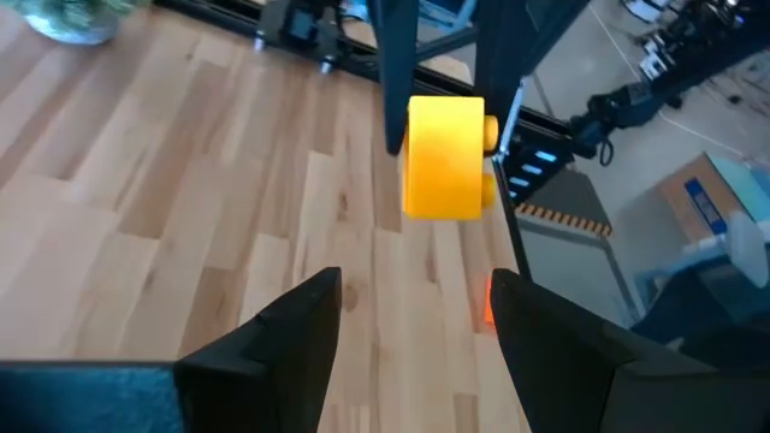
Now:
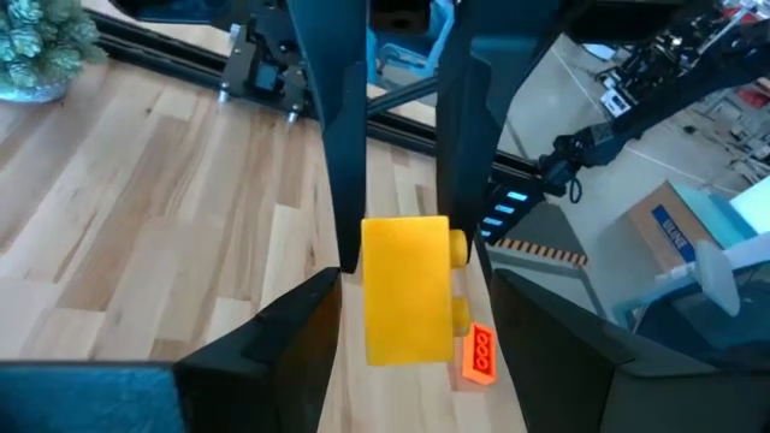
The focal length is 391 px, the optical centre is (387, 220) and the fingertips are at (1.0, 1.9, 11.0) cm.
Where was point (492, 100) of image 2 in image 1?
[532, 5]
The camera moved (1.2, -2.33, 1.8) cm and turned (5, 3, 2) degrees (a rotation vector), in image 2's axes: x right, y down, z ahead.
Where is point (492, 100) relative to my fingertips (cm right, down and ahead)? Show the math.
Same point in image 1: (532, 5)
Lens distortion: small
Without the rotation = (532, 5) rotated by (-5, -3, -2) degrees = (497, 46)
Shift in y = 46 - 100 = -54 px
Pixels from centre = 46 - 220 = -174 px
Depth = (focal length · move down - pixels from centre · move ahead) / shift = (391 · (-2.33) - (-174) · 1.8) / (-54) = (-911.03 - (-313.2)) / (-54) = -597.83 / (-54) = 11.1 cm
Right of the camera = (x - centre x) · depth / focal length = (492 - 387) · 11.1 / 391 = 3.0 cm
Down from the camera = (y - centre y) · depth / focal length = (100 - 220) · 11.1 / 391 = -3.4 cm
Offset = (right, down, depth) - fingertips = (3.0, -3.4, 11.1) - (1.0, 1.9, 11.0) = (2.0, -5.3, 0.1) cm
Between the fingers? no
